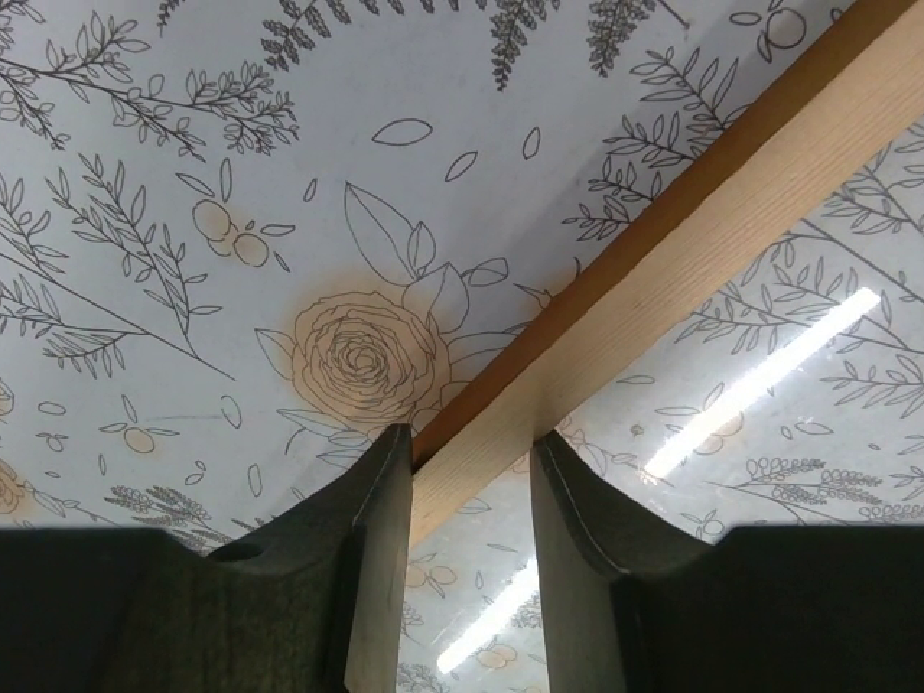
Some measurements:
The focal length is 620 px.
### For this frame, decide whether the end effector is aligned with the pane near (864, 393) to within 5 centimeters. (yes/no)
no

